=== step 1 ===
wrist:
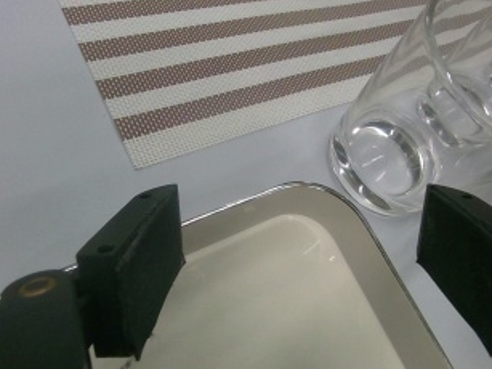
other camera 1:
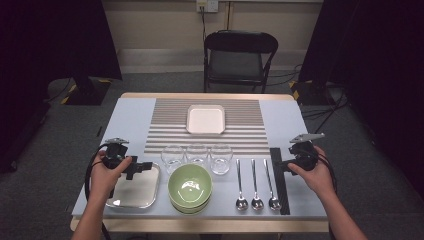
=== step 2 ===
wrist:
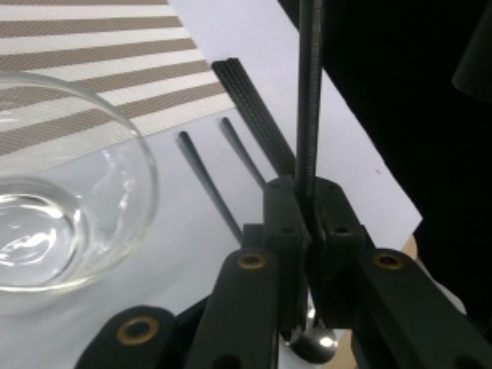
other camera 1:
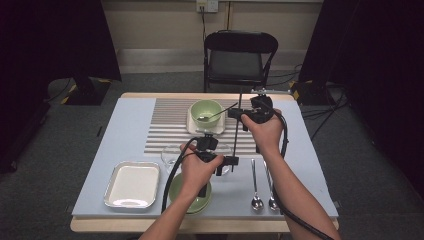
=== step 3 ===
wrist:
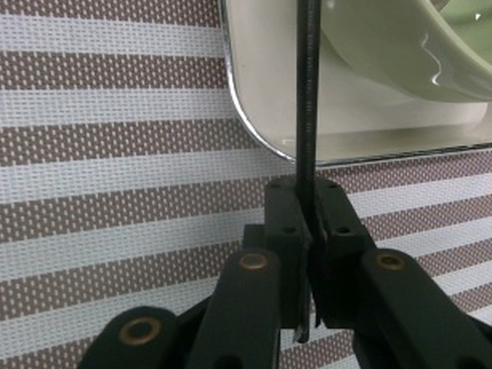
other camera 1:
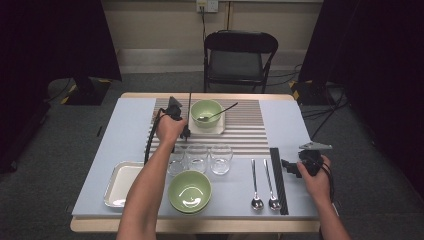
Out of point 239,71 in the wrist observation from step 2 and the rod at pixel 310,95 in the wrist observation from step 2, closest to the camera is the rod at pixel 310,95 in the wrist observation from step 2.
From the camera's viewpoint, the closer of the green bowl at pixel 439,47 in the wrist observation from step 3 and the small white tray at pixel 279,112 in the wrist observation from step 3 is the green bowl.
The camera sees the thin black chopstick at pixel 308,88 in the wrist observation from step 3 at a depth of 8.6 cm.
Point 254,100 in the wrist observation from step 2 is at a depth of 31.0 cm.
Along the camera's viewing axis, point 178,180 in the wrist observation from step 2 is 23.7 cm out.
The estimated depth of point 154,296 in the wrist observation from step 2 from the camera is 19.8 cm.
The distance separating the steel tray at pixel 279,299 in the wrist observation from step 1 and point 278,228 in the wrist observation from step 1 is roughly 3.0 cm.
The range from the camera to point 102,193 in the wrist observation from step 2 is 20.5 cm.
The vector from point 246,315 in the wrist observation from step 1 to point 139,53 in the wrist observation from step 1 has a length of 13.4 cm.
